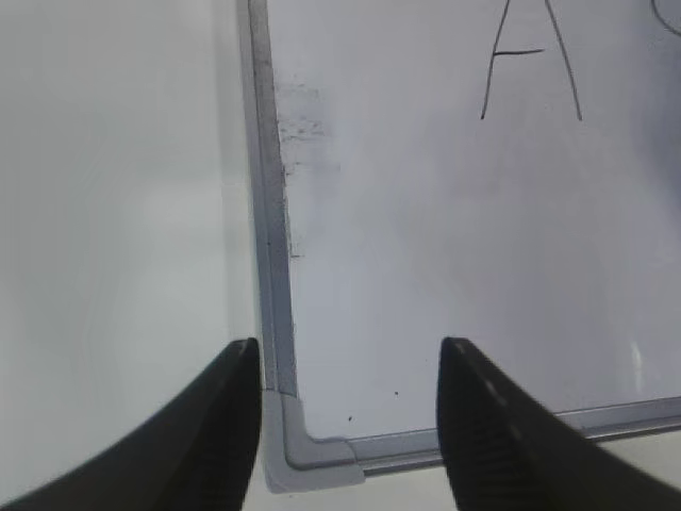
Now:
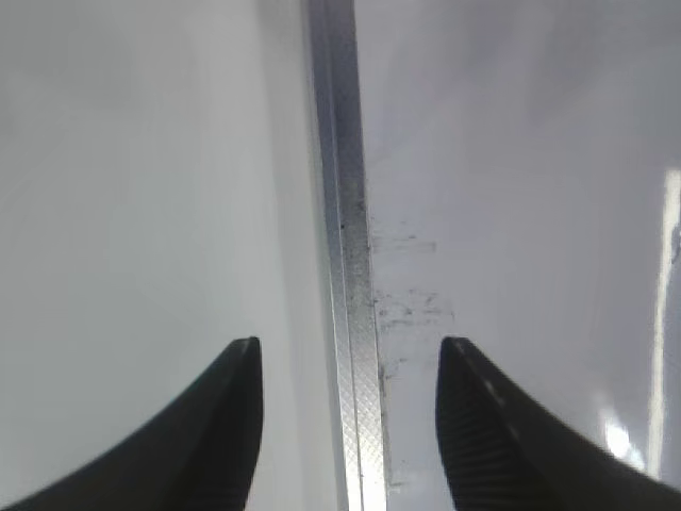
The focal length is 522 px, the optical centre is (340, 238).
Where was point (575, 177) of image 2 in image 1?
[407, 58]
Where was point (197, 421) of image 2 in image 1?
on the gripper
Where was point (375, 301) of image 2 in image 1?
[277, 122]
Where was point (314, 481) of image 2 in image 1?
[233, 256]
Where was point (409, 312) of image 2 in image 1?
[301, 131]
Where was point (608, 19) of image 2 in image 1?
out of view
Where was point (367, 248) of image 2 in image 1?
[272, 88]
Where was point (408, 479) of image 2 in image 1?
[305, 258]
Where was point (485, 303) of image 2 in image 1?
[355, 132]
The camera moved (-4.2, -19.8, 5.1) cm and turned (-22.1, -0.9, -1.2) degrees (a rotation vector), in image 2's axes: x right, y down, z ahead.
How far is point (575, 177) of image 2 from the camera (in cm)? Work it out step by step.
Same point in image 1: (407, 58)
Lens distortion: small
With the camera's turn undone = (407, 58) rotated by (22.1, 0.9, 1.2) degrees = (441, -217)
Parallax in y = -217 − 177 = -394 px
Pixels from centre = -217 − 238 = -455 px
Depth = (focal length × move down − pixels from centre × move ahead) / parallax = (522 × (-19.8) − (-455) × 5.1) / (-394) = (-10335.6 − (-2320.5)) / (-394) = -8015.1 / (-394) = 20.3 cm
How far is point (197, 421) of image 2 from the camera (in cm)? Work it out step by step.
Same point in image 1: it moves with the camera, so can't triangulate
Depth by eye ≈ 8.3 cm
